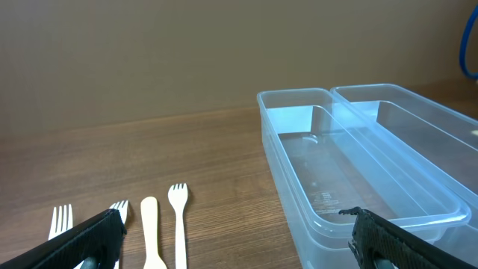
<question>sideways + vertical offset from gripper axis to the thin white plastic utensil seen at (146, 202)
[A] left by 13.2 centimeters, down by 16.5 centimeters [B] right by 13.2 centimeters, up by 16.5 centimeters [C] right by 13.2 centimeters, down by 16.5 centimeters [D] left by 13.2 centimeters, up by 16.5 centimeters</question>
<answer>A</answer>
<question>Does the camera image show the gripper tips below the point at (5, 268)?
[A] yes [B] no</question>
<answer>B</answer>
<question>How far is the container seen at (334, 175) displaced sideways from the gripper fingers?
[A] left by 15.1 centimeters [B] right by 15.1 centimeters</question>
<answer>B</answer>
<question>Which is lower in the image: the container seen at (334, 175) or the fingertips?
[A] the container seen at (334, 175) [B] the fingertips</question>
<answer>B</answer>
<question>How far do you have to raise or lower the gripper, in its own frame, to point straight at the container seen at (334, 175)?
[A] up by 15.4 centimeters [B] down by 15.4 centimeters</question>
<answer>B</answer>
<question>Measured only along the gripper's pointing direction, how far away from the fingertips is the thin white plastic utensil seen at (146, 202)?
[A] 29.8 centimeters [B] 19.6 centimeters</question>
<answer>B</answer>
